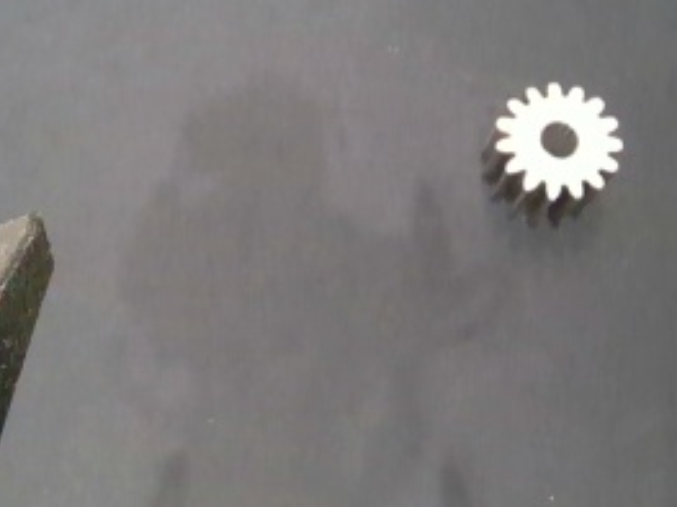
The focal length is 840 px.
1. Give me the range from the camera to the spot at column 364, row 214. Measure in centimetres.
35.7 cm
2. Need depth of the spot at column 184, row 9 from the camera. Measure in centimetres.
38.1 cm
3. If I'm looking through this camera, how far away is the spot at column 626, row 315? Measure in centimetres.
35.1 cm
4. the depth at the spot at column 477, row 395? Measure in centimetres.
33.7 cm
5. the spot at column 302, row 24 further than 20 cm from cam
Return a boolean.
True
6. At what distance from the camera does the spot at column 258, row 469 appear? Measure in centimetres.
32.4 cm
7. Report the depth value at the spot at column 644, row 490. Measure in centimetres.
33.0 cm
